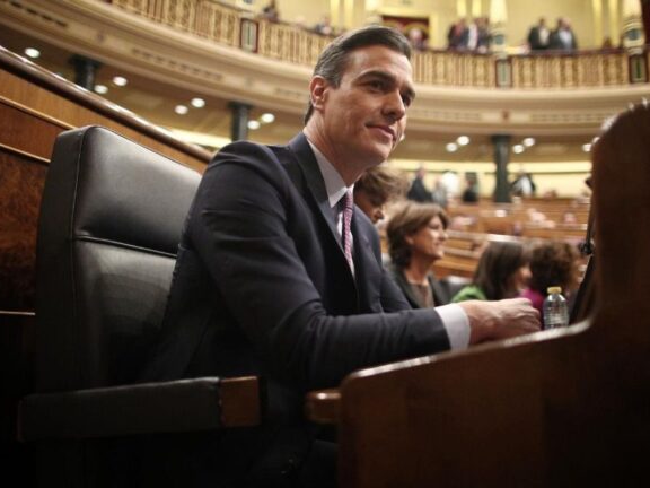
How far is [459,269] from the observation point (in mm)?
4806

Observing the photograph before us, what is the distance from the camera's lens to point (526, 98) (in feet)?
30.2

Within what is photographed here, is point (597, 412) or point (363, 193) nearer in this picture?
point (597, 412)

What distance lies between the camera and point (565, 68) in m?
9.25

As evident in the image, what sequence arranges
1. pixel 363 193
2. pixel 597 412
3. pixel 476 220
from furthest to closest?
pixel 476 220
pixel 363 193
pixel 597 412

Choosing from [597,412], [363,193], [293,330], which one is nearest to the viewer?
[597,412]

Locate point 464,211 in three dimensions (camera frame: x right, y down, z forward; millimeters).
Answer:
(1939, -448, 7860)

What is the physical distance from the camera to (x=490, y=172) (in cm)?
1157

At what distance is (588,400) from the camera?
1.66 feet

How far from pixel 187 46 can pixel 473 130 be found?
4.82m

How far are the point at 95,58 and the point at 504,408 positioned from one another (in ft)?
24.2

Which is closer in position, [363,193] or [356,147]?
[356,147]

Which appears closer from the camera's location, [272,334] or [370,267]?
[272,334]

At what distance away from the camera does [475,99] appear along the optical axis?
919cm

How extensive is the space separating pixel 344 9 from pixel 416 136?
3.11m

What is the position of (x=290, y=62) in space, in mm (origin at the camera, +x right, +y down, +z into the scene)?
(-495, -2614, 8196)

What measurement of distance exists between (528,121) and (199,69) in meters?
5.35

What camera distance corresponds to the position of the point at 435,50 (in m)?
9.19

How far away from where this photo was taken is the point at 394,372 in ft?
1.73

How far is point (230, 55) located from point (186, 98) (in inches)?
37.0

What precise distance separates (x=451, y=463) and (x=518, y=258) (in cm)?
209

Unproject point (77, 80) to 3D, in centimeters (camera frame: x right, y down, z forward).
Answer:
(-299, -197, 690)

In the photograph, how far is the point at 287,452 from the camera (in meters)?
0.76
